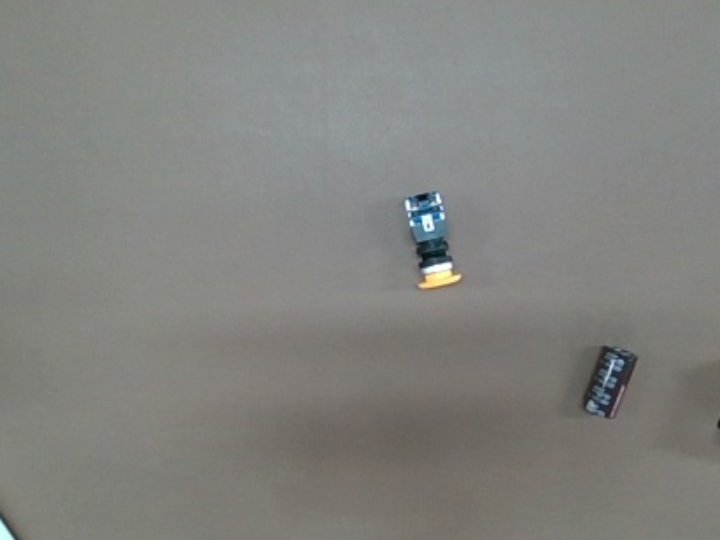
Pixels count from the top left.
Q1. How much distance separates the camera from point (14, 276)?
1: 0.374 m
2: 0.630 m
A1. 2

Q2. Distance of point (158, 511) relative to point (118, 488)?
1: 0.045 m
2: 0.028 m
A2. 1

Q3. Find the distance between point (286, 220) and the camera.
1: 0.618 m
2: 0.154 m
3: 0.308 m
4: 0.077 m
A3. 1

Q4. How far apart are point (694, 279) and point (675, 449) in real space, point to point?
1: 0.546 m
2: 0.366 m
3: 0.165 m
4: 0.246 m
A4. 3

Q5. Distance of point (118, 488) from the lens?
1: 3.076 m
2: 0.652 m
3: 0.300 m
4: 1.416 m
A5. 2

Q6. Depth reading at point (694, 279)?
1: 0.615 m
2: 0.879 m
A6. 1

